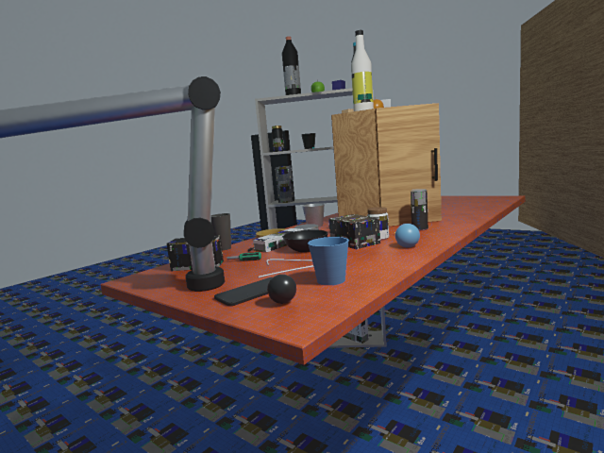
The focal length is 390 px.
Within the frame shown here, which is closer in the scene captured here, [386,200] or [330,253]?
[330,253]

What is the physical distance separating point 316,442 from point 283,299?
3.747ft

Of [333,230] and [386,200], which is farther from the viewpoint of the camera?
[386,200]

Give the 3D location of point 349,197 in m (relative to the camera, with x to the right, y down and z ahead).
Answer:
(0.177, -0.107, 1.451)

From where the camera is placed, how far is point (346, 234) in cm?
114.6

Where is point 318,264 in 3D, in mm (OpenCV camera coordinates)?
(35, 81, 832)

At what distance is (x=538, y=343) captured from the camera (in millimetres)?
2193

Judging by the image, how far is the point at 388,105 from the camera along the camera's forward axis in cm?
160.3

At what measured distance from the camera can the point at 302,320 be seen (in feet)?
2.213

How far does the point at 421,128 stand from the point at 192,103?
0.833 metres

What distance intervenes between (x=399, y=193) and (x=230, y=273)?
27.10 inches

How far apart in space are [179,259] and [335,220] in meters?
0.462

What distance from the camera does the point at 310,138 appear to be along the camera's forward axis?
222.0 centimetres

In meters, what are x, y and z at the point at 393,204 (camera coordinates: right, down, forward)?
(0.321, -0.078, 1.380)

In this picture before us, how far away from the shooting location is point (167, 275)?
103.0 centimetres

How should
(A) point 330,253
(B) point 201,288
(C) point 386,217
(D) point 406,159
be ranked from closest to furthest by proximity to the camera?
(A) point 330,253 → (B) point 201,288 → (C) point 386,217 → (D) point 406,159

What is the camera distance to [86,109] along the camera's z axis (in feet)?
2.513

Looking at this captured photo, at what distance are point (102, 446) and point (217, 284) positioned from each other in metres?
1.322

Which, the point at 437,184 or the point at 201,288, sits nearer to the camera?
the point at 201,288

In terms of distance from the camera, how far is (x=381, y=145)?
52.76 inches

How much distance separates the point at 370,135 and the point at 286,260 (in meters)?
0.571

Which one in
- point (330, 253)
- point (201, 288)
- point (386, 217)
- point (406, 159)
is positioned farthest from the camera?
point (406, 159)

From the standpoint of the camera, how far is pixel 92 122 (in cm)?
78.5
